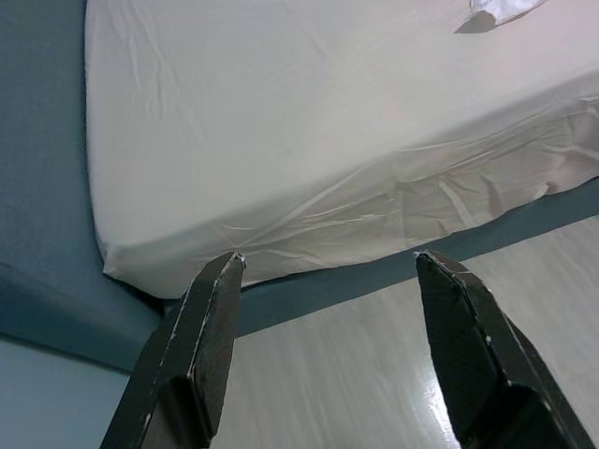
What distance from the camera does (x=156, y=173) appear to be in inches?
22.18

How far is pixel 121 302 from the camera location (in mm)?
552

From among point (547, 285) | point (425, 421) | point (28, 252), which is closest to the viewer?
point (28, 252)

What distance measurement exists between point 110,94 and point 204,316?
0.746m

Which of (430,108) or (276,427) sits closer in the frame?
(430,108)

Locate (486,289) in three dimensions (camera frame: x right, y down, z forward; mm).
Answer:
(39, 14, 84)

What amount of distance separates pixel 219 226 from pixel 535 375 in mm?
480

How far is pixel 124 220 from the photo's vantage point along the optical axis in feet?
1.732

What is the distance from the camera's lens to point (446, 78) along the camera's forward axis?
1.776 ft

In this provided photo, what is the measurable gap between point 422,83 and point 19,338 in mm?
615

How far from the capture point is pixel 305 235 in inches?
21.74

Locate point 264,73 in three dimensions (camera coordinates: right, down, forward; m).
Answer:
(-0.069, -0.249, 0.638)

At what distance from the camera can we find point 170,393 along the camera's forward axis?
67 mm

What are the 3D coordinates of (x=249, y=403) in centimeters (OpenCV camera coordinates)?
(-11.3, 36.0, 76.7)

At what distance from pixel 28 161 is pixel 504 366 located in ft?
1.763

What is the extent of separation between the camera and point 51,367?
51.0cm

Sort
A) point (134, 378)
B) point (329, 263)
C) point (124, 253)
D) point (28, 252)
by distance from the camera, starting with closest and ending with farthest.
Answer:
point (134, 378), point (28, 252), point (124, 253), point (329, 263)

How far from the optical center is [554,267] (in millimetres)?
841

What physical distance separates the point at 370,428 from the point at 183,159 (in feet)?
1.929

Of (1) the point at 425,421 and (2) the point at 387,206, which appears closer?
(2) the point at 387,206

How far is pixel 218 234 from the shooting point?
20.70 inches

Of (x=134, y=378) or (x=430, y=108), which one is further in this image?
(x=430, y=108)

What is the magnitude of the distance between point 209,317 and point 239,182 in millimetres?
459
